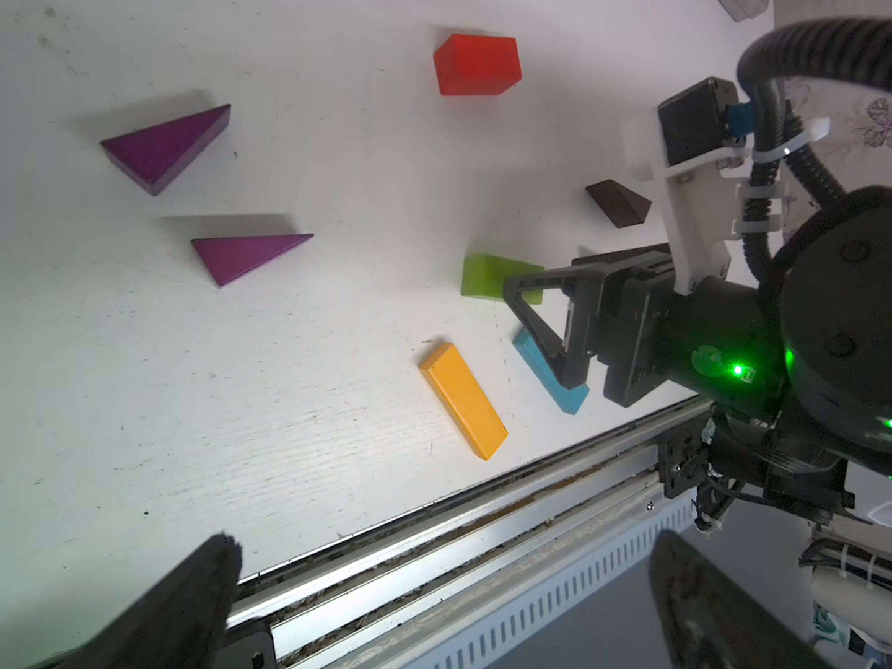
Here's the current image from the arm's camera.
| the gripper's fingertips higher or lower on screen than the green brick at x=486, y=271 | Lower |
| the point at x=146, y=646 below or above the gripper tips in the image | Below |
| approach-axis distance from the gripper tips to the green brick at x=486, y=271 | 24 centimeters |
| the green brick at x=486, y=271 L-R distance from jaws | Right by 3 centimeters |
